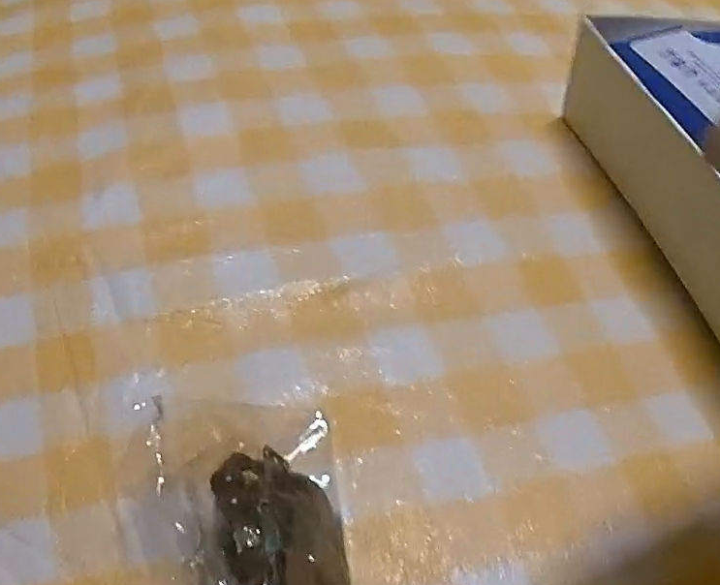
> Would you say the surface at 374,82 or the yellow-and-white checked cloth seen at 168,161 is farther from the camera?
The surface at 374,82.
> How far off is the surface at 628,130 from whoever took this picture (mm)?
254 millimetres.
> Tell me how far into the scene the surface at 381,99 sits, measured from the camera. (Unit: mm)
294 millimetres.
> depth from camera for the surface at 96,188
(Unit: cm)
24.8 centimetres.
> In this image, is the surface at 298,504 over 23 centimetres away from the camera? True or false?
False.
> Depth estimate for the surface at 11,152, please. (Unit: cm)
26.1 centimetres.
